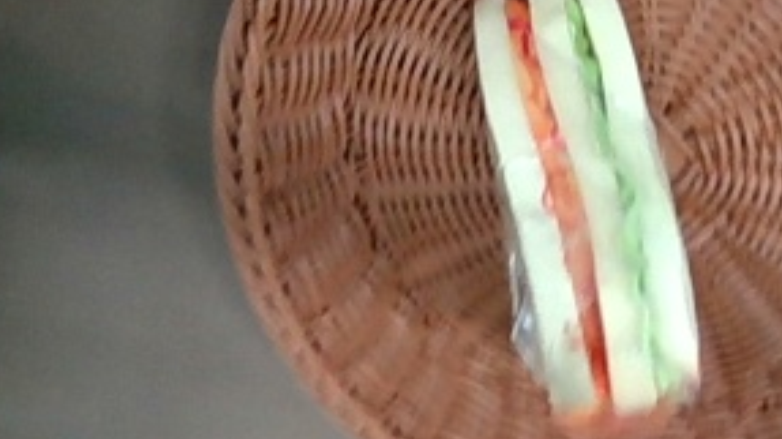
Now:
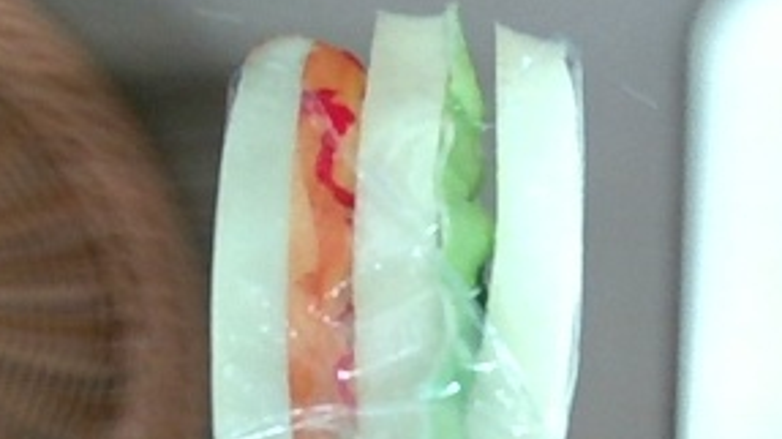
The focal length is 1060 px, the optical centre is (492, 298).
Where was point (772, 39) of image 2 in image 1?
out of view
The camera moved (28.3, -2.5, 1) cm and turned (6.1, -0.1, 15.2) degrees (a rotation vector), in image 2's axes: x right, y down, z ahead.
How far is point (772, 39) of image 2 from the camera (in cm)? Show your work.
Match in image 1: out of view, so can't triangulate
Depth by eye ≈ 36.3 cm
